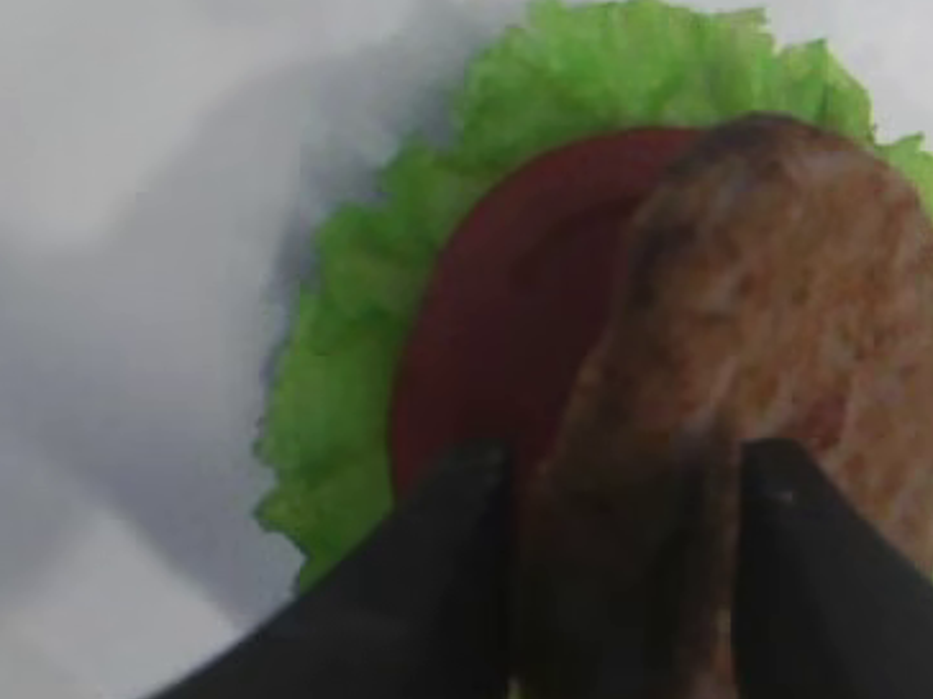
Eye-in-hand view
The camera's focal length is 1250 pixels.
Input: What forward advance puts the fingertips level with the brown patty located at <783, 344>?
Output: 13 millimetres
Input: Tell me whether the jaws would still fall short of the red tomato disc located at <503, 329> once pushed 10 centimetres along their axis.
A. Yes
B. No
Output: B. No
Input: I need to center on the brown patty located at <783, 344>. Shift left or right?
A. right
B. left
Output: A. right
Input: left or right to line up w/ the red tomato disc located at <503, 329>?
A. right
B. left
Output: B. left
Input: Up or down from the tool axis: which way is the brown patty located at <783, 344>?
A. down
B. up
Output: B. up
